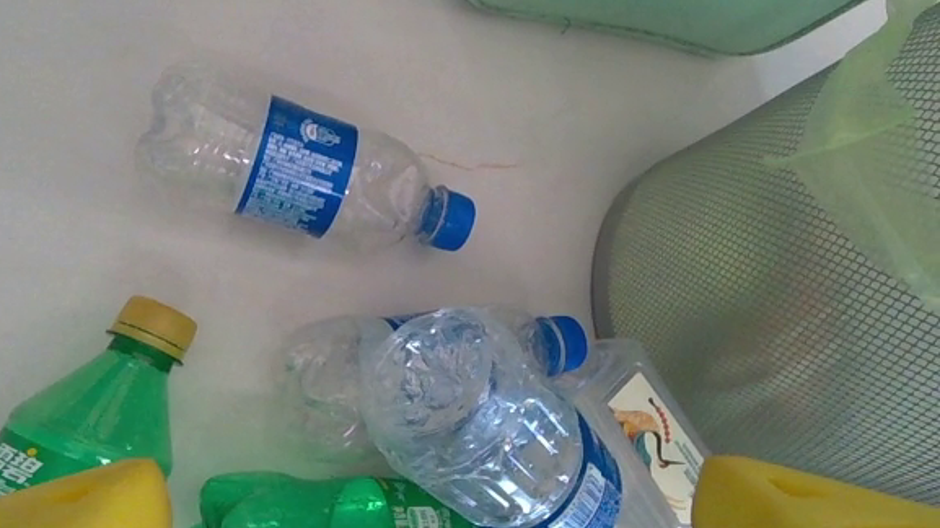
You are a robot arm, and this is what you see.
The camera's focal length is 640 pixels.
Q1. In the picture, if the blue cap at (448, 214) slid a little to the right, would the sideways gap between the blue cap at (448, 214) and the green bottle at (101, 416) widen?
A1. yes

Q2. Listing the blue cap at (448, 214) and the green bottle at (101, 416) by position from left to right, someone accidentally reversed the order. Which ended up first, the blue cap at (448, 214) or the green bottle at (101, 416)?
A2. the blue cap

